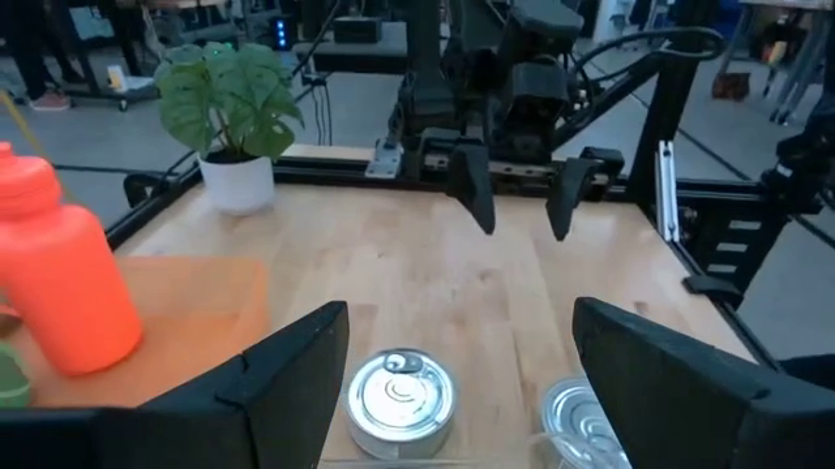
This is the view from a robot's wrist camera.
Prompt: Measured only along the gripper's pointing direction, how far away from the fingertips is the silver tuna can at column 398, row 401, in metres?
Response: 0.159 metres

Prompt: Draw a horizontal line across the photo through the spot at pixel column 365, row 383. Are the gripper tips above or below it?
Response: Above

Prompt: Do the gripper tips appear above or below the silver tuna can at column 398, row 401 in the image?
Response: Above

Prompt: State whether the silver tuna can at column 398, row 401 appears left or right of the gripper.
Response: Left

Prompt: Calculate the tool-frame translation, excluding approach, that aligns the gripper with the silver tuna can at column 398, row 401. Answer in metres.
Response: Left: 0.028 metres and down: 0.167 metres

